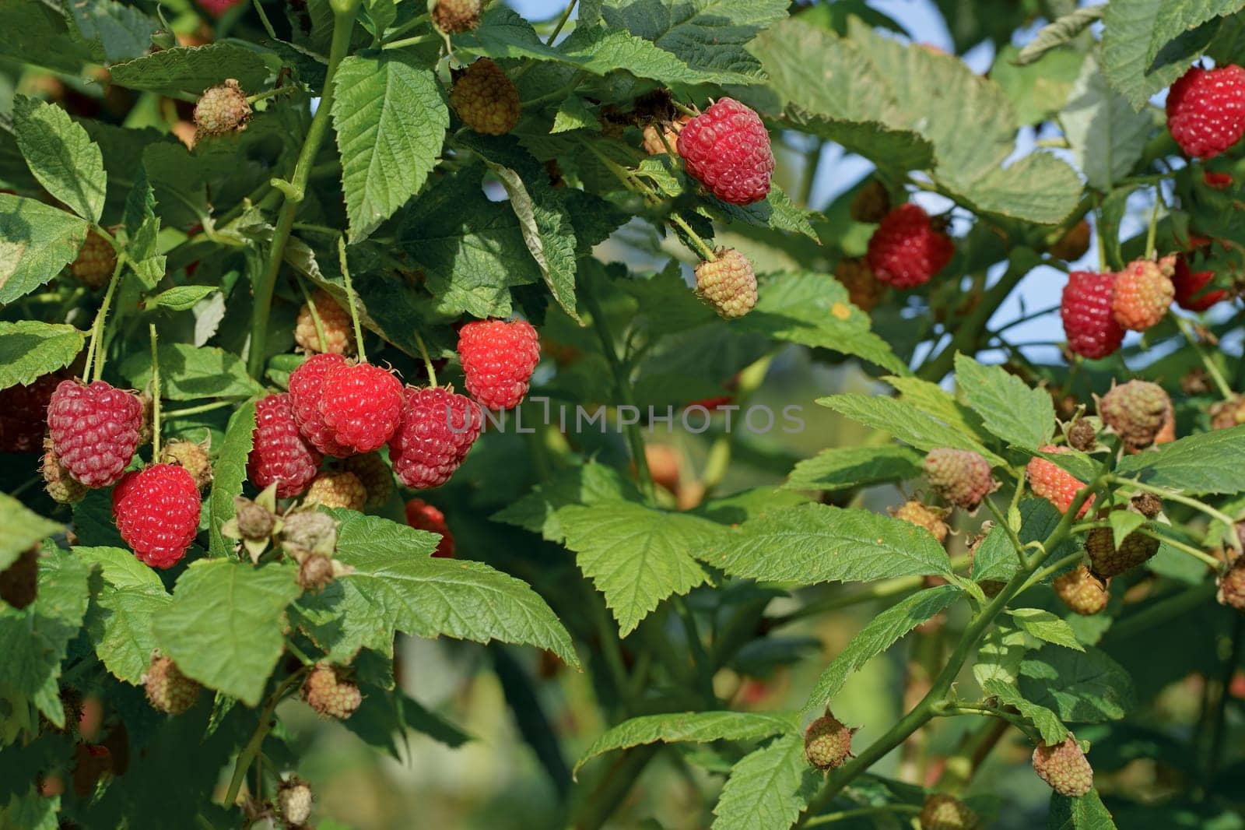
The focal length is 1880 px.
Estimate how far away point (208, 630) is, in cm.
35.5
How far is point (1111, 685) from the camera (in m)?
0.451
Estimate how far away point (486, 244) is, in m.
0.427
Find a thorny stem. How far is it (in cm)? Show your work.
Pixel: (948, 670)
Opposite edges: (806, 825), (1107, 476)
Apparent size = √((1107 − 806)² + (825 − 476)²) = 461 px
Real size ≈ 10.4 cm
Depth = focal length × real size / apparent size = 1880 × 10.4 / 461 = 42.4 cm
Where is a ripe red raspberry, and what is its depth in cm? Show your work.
Pixel: (95, 430)
Opposite edges: (80, 383), (109, 483)
Apparent size = √((109 − 80)² + (483 − 383)²) = 104 px
Real size ≈ 2.2 cm
Depth = focal length × real size / apparent size = 1880 × 2.2 / 104 = 39.8 cm
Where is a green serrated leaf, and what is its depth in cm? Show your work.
Pixel: (825, 547)
Opposite edges: (699, 547), (945, 552)
Apparent size = √((945 − 699)² + (552 − 547)²) = 246 px
Real size ≈ 5.7 cm
Depth = focal length × real size / apparent size = 1880 × 5.7 / 246 = 43.6 cm
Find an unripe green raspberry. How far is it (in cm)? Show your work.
Pixel: (485, 99)
Opposite edges: (467, 68), (507, 132)
Apparent size = √((507 − 467)² + (132 − 68)²) = 75 px
Real size ≈ 1.6 cm
Depth = focal length × real size / apparent size = 1880 × 1.6 / 75 = 40.1 cm
